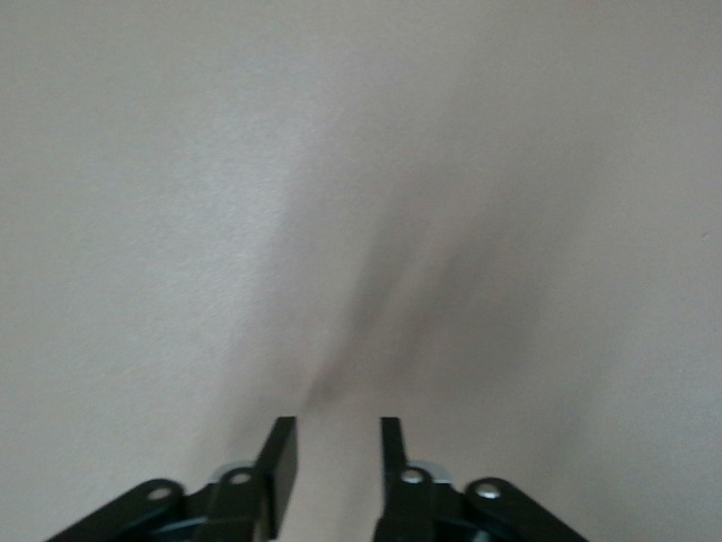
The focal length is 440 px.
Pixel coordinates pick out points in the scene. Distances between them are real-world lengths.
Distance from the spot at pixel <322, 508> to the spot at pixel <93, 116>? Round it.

20 cm.

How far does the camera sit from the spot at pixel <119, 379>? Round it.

19 cm.

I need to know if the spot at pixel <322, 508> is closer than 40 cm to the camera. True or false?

True.

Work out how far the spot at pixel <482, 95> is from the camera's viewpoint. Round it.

19 cm.

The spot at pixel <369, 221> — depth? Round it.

19 cm.

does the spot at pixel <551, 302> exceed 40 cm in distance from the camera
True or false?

False.

